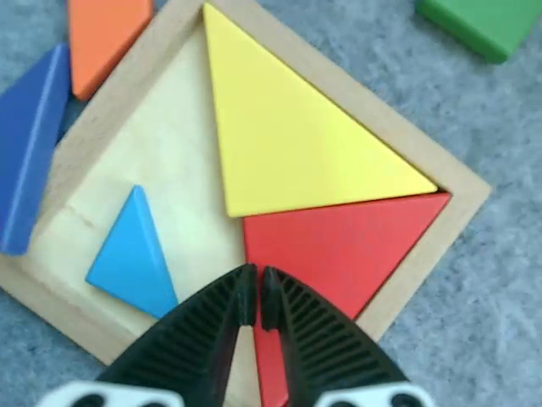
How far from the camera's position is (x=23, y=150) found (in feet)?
0.369

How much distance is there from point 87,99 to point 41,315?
2.75 inches

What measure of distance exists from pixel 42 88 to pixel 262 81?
0.216 feet

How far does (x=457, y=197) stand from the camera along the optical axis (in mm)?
114

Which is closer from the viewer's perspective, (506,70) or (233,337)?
(233,337)

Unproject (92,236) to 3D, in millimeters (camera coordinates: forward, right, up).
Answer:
(120, -59, -10)

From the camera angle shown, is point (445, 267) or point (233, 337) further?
point (445, 267)

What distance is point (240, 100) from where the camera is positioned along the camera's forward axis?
0.382ft

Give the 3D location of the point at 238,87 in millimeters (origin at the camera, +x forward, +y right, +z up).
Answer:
(116, -13, 35)

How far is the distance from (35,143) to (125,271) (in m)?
0.046

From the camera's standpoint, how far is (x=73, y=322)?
12.0 cm

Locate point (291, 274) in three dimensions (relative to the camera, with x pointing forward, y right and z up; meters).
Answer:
(0.118, 0.003, -0.022)

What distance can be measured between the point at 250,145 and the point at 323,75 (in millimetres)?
30

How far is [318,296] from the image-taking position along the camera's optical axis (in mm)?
103

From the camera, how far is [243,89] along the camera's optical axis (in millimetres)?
116

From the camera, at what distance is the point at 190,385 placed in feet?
0.253

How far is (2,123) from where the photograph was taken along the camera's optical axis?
112mm

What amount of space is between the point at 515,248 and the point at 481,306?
22 mm

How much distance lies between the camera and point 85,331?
12.1cm

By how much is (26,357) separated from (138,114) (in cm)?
8.6
